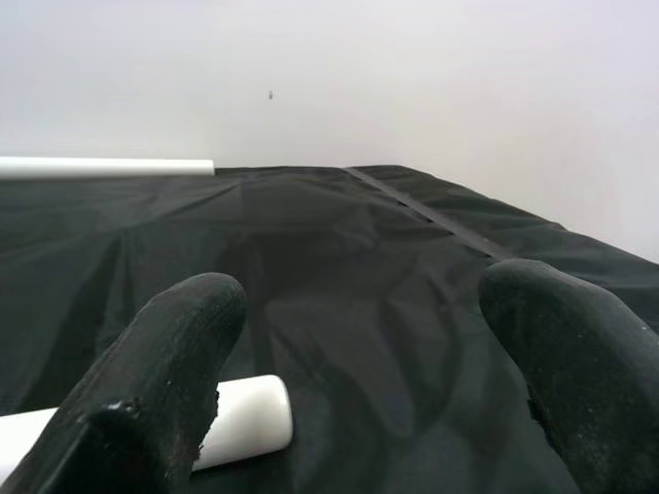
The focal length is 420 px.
**Question:** What depth would a depth sensor at the camera report for point 400,234, in inches? Number only.
**Answer:** 14.1

**Question:** Depth to point 142,321, please. Report lengths in inches. Number only.
**Answer:** 2.7

**Question:** Identify the one closer to the camera: point 428,420 or point 94,348.
**Answer:** point 428,420

**Question:** Is point 365,249 located more distant from the camera compared to point 370,278? (yes/no)
**Answer:** yes

**Question:** So is point 22,358 further from the camera than 5 in, would you say? (yes/no)
**Answer:** yes

